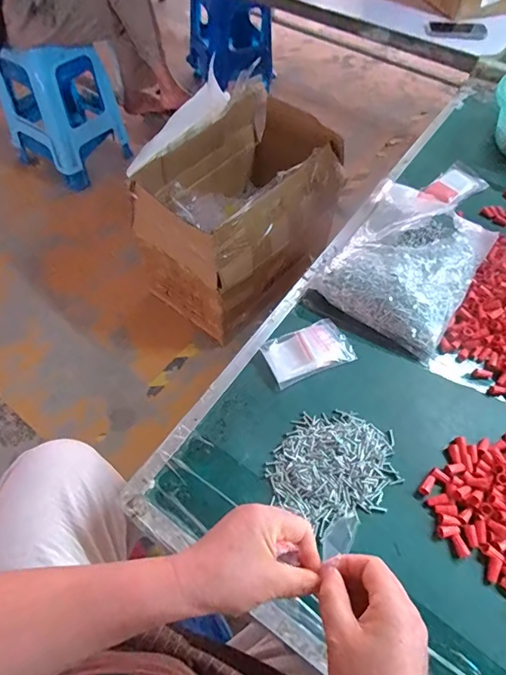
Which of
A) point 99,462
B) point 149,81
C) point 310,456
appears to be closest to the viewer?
point 310,456

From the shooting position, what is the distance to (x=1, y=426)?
4.364 feet

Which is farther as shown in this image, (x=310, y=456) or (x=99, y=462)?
(x=99, y=462)

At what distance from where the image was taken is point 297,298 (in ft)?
2.173

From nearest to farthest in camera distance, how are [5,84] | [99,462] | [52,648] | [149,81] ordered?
[52,648] → [99,462] → [5,84] → [149,81]

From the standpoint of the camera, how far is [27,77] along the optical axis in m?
1.603

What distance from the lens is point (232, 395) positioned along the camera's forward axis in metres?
0.572

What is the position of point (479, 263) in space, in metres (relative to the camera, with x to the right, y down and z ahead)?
(0.350, -0.114, 0.670)

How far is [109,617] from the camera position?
0.999 ft

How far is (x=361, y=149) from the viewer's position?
218.2cm

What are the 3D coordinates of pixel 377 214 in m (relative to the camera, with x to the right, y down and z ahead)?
(0.208, -0.206, 0.728)

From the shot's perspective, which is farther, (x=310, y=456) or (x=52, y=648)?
(x=310, y=456)

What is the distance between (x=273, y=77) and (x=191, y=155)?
128.2 centimetres

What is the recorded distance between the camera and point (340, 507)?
485 mm

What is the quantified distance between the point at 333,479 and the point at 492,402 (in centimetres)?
24.4

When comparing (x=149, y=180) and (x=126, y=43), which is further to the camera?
(x=126, y=43)

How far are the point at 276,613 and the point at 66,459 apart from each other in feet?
1.036

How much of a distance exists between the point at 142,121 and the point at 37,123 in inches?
17.96

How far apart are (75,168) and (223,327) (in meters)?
1.027

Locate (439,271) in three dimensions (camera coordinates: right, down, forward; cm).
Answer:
(27.0, -9.5, 62.7)

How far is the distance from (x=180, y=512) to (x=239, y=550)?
18.4 centimetres

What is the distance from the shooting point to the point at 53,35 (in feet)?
4.964

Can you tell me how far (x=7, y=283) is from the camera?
1.756 metres
